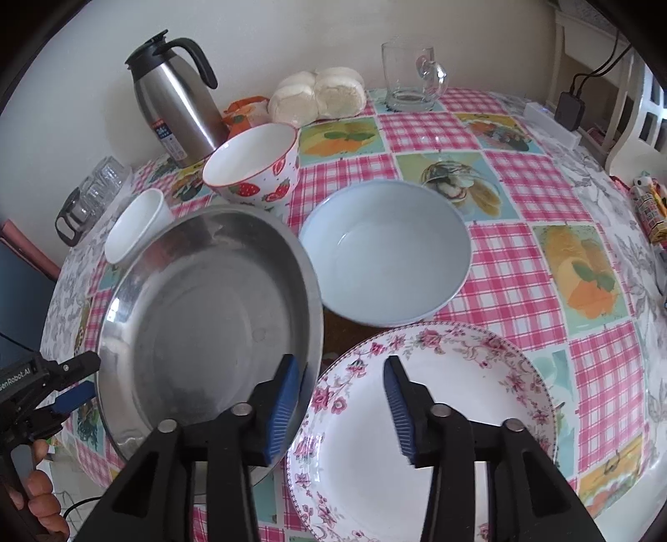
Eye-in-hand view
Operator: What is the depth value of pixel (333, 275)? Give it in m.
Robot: Around 0.184 m.
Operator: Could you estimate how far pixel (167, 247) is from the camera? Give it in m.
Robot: Maybe 0.208 m.
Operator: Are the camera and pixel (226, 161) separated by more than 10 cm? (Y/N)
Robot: Y.
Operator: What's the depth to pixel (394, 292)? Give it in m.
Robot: Maybe 0.176 m.
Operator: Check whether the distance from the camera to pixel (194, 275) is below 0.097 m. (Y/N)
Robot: N.
